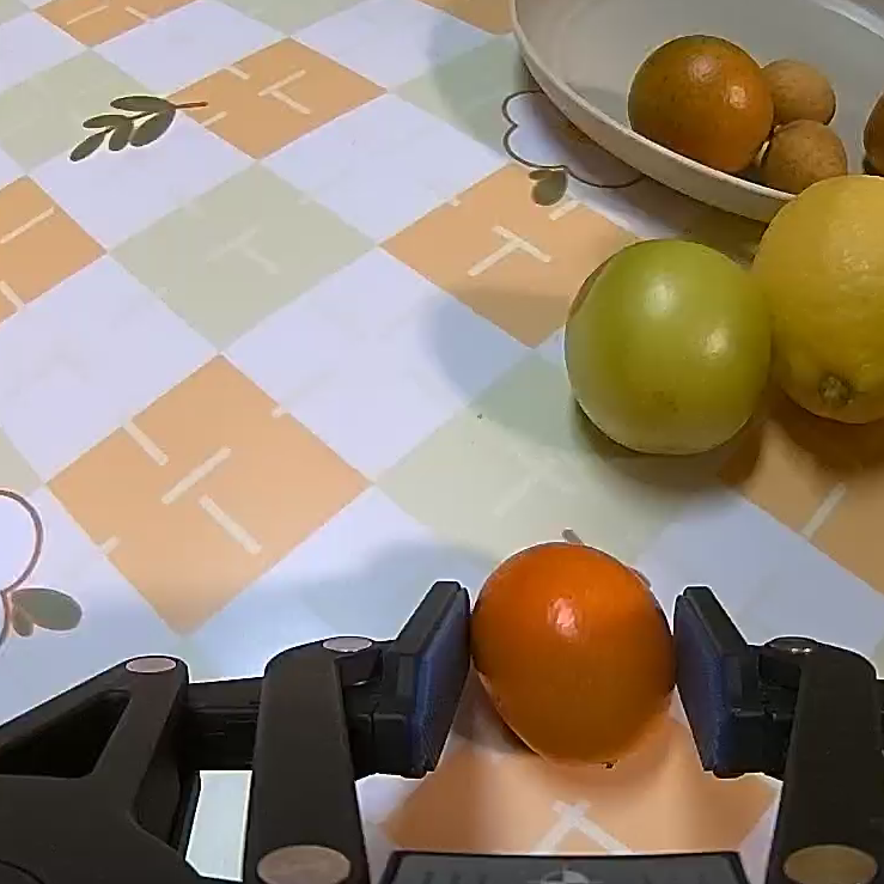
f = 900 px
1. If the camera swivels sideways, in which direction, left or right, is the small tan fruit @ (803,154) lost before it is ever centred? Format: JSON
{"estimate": "left"}
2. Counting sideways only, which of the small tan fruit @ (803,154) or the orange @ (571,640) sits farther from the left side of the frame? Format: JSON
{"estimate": "the small tan fruit"}
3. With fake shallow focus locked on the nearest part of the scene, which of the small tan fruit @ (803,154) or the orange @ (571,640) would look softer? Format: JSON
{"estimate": "the small tan fruit"}
